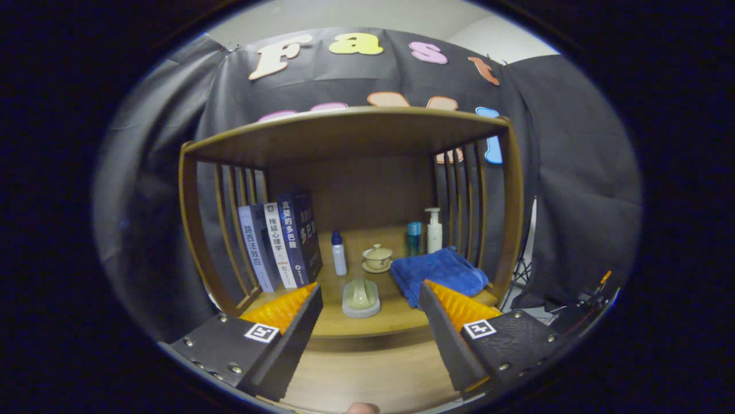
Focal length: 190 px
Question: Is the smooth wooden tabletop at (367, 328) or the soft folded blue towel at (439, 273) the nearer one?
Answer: The smooth wooden tabletop, it seems.

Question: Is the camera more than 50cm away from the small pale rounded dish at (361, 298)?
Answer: No.

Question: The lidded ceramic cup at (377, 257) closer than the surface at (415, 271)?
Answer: No.

